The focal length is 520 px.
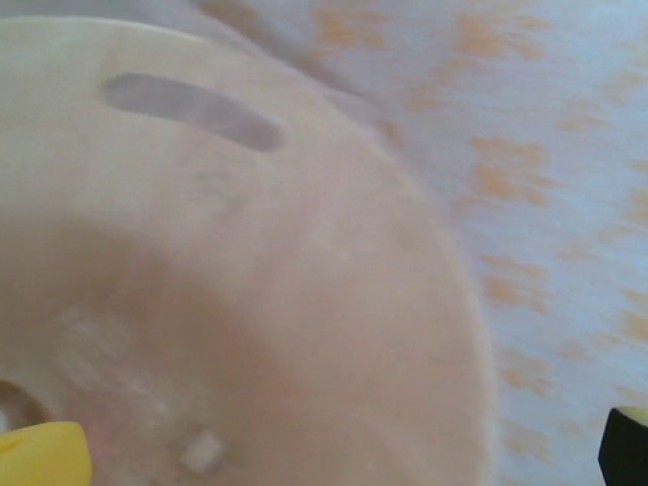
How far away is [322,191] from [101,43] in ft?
0.39

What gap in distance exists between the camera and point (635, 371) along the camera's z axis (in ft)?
1.20

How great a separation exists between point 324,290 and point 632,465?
0.710 feet

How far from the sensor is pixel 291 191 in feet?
0.89

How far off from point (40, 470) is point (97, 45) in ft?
0.55

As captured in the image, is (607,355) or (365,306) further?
(607,355)

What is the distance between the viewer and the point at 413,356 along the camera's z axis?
24.7 cm

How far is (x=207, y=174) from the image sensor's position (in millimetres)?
271

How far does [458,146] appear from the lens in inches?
13.16

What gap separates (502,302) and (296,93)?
0.24 meters

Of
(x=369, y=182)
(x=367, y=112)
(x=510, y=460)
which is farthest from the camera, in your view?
(x=510, y=460)

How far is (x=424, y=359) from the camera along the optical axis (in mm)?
242

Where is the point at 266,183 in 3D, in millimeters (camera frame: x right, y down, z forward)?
(-30, -31, 271)

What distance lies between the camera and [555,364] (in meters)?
0.40

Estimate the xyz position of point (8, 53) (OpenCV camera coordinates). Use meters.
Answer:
(-0.110, -0.066, 0.182)

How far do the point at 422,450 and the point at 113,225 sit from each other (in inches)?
7.94

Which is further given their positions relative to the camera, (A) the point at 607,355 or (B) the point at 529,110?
(A) the point at 607,355

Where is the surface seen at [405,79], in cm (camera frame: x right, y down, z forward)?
(5.1, -10.3, 32.6)

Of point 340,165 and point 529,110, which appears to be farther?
point 529,110

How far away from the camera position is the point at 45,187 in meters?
0.25

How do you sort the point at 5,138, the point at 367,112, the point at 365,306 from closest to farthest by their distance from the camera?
1. the point at 5,138
2. the point at 365,306
3. the point at 367,112

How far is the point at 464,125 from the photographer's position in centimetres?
32.4

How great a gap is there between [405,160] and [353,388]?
16.5 centimetres
